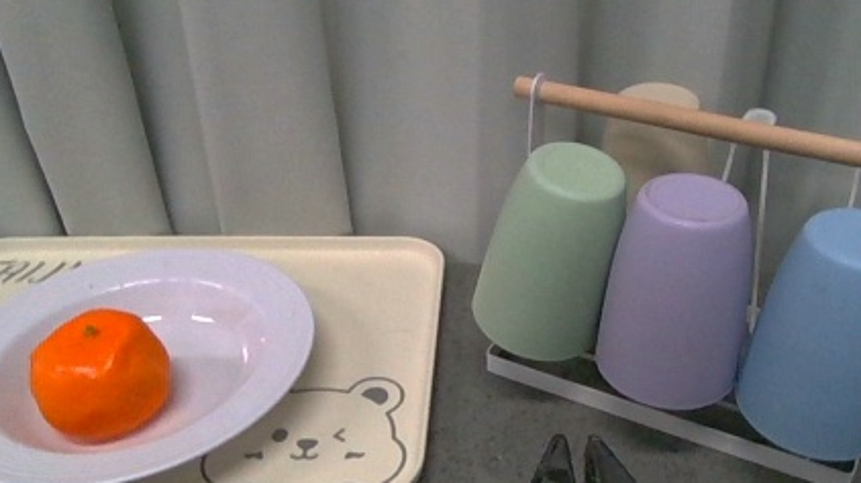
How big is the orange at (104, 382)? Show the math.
Actual size ≈ 7.2 cm
Endpoints: (66, 324), (136, 429)
Apparent size = √((136 - 66)² + (429 - 324)²) = 126 px
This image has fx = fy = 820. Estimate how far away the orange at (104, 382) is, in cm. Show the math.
Distance = focal length × actual size / apparent size = 820 × 7.2 / 126 = 46.9 cm
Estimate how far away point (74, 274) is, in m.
0.569
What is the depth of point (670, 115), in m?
0.452
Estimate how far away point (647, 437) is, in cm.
48.4
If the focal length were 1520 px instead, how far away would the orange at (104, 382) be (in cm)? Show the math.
Distance = focal length × actual size / apparent size = 1520 × 7.2 / 126 = 86.9 cm
